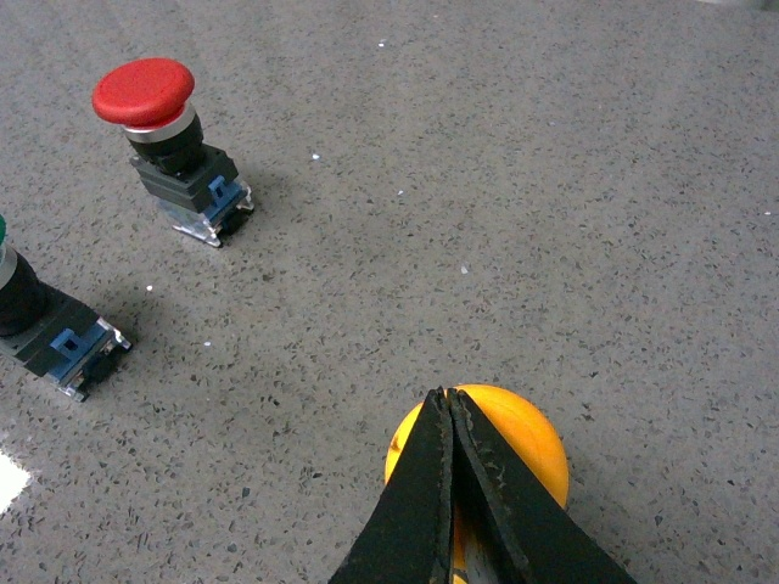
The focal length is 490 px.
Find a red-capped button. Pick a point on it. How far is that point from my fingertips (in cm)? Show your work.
Where the fingertips would meet: pixel (427, 406), depth ≈ 10.0 cm
Red-capped button: pixel (144, 94), depth ≈ 18.1 cm
Ahead = object depth − fingertip depth = 18.1 − 10.0 = 8.1 cm
Right of the fingertips ≈ -10.1 cm
Down from the fingertips ≈ -9.9 cm
Total distance = √(ahead² + right² + down²) = √(8.1² + (-10.1)² + (-9.9)²) = 16.3 cm
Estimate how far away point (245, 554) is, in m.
0.166
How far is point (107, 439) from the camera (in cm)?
19.0
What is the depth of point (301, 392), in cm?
19.8
